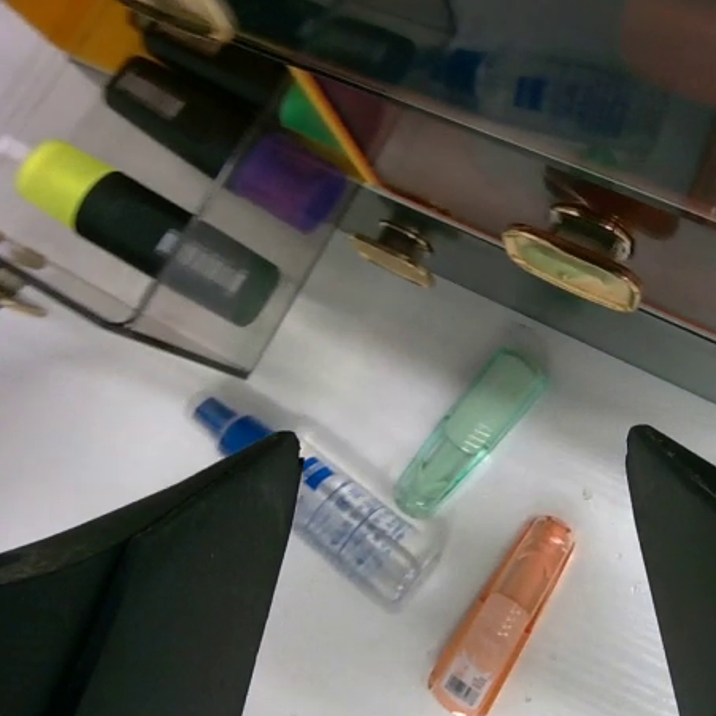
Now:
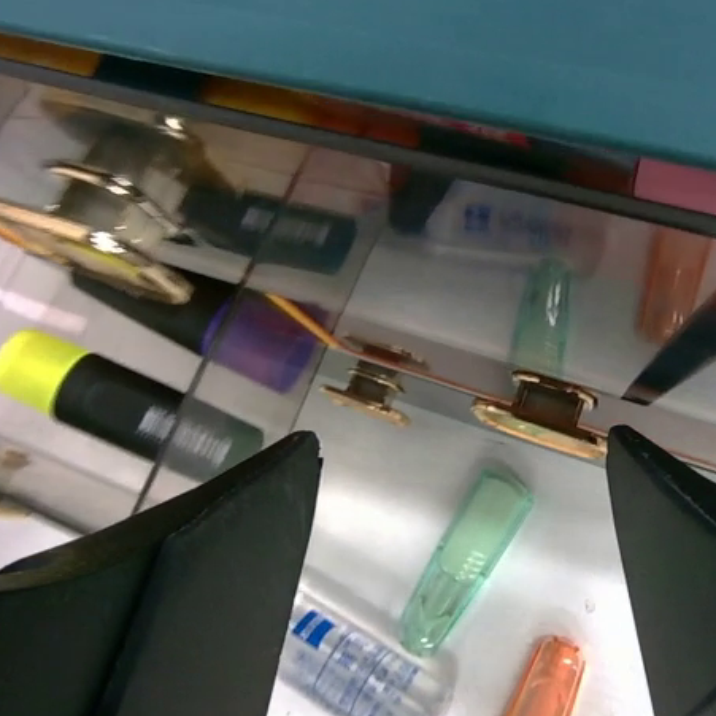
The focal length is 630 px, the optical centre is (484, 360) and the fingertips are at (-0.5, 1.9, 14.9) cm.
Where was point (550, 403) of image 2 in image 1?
[586, 240]
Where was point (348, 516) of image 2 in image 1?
[359, 376]
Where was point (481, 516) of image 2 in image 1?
[493, 391]
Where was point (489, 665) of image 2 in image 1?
[481, 534]
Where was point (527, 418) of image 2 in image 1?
[561, 246]
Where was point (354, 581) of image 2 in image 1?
[357, 439]
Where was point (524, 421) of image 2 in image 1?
[556, 254]
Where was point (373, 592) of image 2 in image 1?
[374, 452]
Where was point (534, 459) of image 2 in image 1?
[554, 344]
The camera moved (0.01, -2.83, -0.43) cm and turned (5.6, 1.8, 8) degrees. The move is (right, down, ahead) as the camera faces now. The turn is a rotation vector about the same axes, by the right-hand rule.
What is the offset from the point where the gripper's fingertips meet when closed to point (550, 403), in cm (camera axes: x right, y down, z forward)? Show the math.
Match in image 1: (586, 240)
Lens distortion: small
Without the rotation = (586, 240) rotated by (-5.6, -1.8, -8) degrees = (551, 292)
Disparity in y = 292 − 403 = -111 px
Pixels from centre = 292 − 360 = -68 px
Depth = (focal length × move down − pixels from centre × move ahead) ÷ disparity = (630 × (-2.83) − (-68) × (-0.43)) ÷ (-111) = (-1782.9 − 29.24) ÷ (-111) = -1812.14 ÷ (-111) = 16.3 cm
Right of the camera = (x − centre x) × depth ÷ focal length = (550 − 484) × 16.3 ÷ 630 = 1.7 cm
Down from the camera = (y − centre y) × depth ÷ focal length = (403 − 360) × 16.3 ÷ 630 = 1.1 cm
From the fingertips = (right, down, depth) − fingertips = (1.7, 1.1, 16.3) − (-0.5, 1.9, 14.9) = (2.2, -0.8, 1.4) cm
Between the fingers? maybe
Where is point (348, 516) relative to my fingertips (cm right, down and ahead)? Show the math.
Match in image 1: (359, 376)
Lens distortion: small
Without the rotation = (359, 376) rotated by (-5.6, -1.8, -8) degrees = (345, 457)
Disparity in y = 457 − 516 = -59 px
Pixels from centre = 457 − 360 = 97 px
Depth = (focal length × move down − pixels from centre × move ahead) ÷ disparity = (630 × (-2.83) − 97 × (-0.43)) ÷ (-59) = (-1782.9 − (-41.71)) ÷ (-59) = -1741.19 ÷ (-59) = 29.5 cm
Right of the camera = (x − centre x) × depth ÷ focal length = (348 − 484) × 29.5 ÷ 630 = -6.4 cm
Down from the camera = (y − centre y) × depth ÷ focal length = (516 − 360) × 29.5 ÷ 630 = 7.3 cm
From the fingertips = (right, down, depth) − fingertips = (-6.4, 7.3, 29.5) − (-0.5, 1.9, 14.9) = (-5.9, 5.4, 14.6) cm
Between the fingers? no
